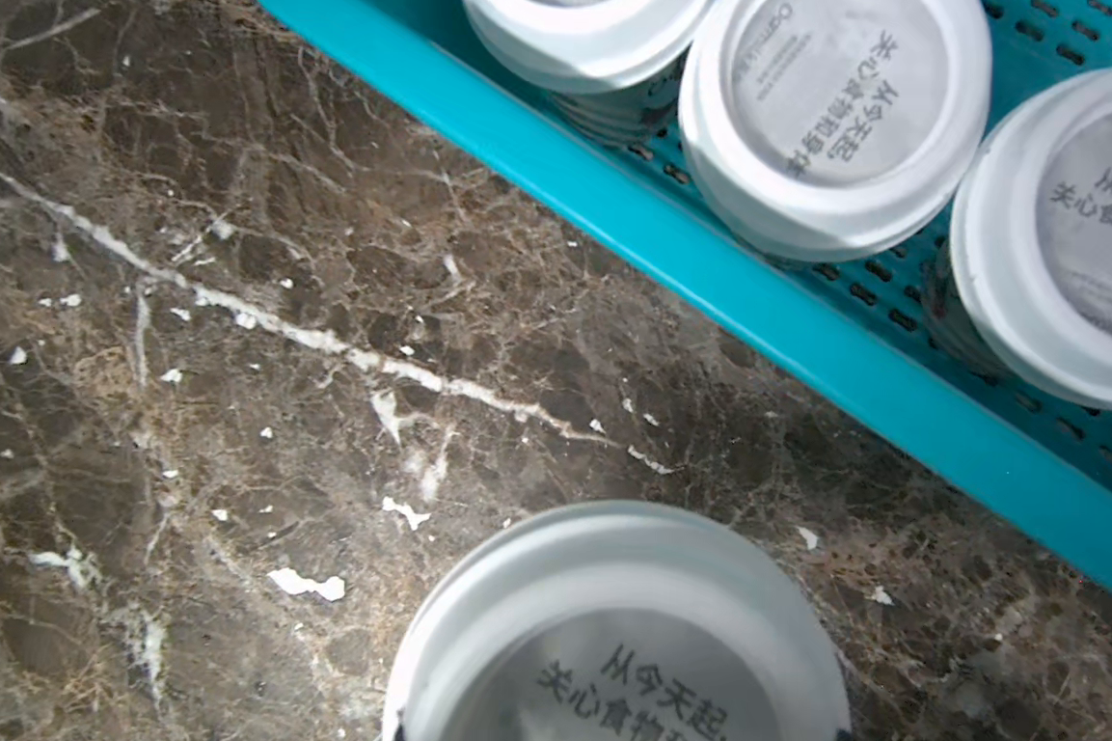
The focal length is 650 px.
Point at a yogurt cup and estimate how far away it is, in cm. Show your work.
Position in the image: (837, 62)
Edge pixels: (701, 25), (970, 156)
Size in pixels = sqrt((970 - 701)**2 + (156 - 25)**2) = 299 px
True size ~ 6.7 cm
Distance from the camera = focal length * true size / size in pixels = 650 * 6.7 / 299 = 14.6 cm
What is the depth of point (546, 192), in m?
0.129
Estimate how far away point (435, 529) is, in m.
0.236
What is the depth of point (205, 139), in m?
0.258
